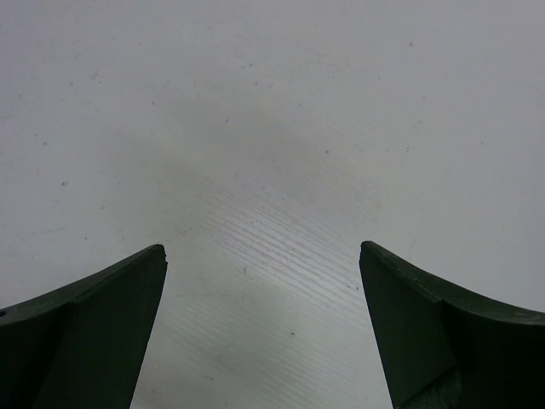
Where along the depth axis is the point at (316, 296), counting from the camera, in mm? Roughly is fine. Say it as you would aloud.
Two hundred forty-nine millimetres
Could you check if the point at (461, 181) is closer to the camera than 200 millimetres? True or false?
False
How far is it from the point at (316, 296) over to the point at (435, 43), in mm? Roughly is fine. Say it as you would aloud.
Two hundred seventy-nine millimetres
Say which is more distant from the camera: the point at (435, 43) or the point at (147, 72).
The point at (435, 43)
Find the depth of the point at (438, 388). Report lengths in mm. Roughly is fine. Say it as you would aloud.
Seventy-seven millimetres
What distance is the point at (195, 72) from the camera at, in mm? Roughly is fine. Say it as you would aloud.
Two hundred eighty-one millimetres
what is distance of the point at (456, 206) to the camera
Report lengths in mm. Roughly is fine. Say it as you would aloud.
Two hundred eighty-nine millimetres
